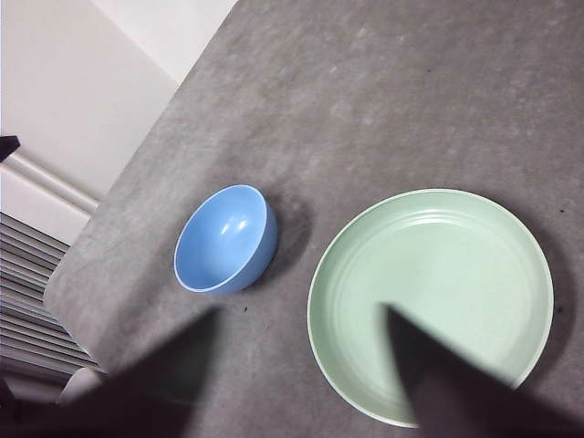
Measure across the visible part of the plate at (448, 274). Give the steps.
True size ≈ 19.7 cm
Edge pixels: (312, 349), (544, 255)
Size in the image = √((544 - 312)² + (349 - 255)²) = 250 px
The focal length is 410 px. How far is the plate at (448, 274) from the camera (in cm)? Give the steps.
Depth = focal length × true size / size in the image = 410 × 19.7 / 250 = 32.3 cm
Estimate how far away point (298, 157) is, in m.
0.544
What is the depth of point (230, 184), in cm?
59.9
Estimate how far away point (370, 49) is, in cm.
57.4
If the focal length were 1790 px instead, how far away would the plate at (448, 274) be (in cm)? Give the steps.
Depth = focal length × true size / size in the image = 1790 × 19.7 / 250 = 141.1 cm
